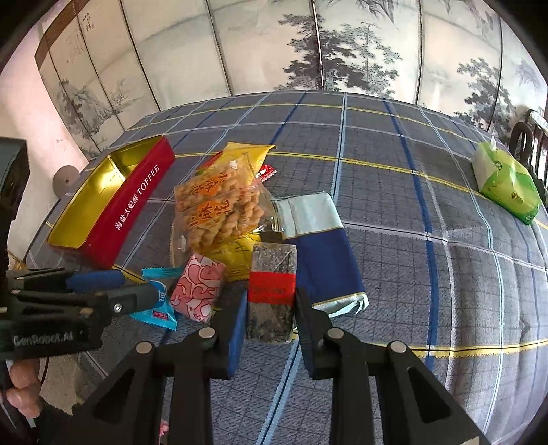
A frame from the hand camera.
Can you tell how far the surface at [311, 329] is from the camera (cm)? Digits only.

8.1

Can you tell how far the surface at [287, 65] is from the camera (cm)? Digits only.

72.6

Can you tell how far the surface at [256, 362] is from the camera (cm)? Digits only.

13.0

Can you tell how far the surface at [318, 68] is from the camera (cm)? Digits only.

69.8

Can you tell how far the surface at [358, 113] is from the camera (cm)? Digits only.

34.2

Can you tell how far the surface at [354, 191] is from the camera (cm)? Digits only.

21.3

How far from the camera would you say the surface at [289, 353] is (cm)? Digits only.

13.1

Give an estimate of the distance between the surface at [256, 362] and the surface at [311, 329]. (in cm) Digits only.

7.6

